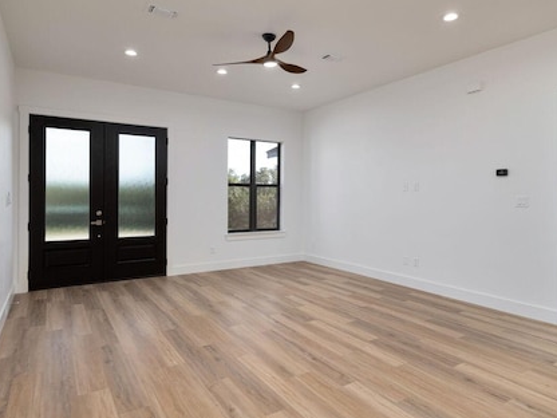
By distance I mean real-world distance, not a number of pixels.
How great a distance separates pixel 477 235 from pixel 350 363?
2568 mm

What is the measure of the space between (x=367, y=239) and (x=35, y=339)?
450 centimetres

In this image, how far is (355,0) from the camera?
3206mm

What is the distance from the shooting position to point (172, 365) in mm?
3009

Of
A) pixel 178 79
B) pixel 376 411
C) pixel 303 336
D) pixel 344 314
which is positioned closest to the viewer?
pixel 376 411

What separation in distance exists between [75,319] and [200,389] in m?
2.24

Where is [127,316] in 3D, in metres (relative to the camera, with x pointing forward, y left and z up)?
(4.23, 1.62, -1.17)

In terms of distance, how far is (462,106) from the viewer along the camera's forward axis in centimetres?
454

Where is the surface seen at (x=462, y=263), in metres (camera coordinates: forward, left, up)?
(4.59, -2.35, -0.69)

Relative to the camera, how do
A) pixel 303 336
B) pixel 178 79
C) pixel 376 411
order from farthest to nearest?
pixel 178 79, pixel 303 336, pixel 376 411

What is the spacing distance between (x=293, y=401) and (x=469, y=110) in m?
3.94

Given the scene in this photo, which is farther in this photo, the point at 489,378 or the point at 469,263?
the point at 469,263

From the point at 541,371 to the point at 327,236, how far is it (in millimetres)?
4527

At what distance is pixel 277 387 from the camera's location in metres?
2.61

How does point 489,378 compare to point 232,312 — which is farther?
point 232,312

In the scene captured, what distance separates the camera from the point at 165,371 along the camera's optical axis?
290 centimetres

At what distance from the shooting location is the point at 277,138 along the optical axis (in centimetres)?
738

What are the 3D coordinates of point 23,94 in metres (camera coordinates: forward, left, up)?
(5.34, 3.46, 1.58)

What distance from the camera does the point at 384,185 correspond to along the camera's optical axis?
18.8 feet

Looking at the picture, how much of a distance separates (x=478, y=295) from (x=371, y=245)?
1918 millimetres

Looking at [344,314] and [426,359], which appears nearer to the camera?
[426,359]

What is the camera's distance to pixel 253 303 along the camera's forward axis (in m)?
4.65

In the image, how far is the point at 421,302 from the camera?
180 inches
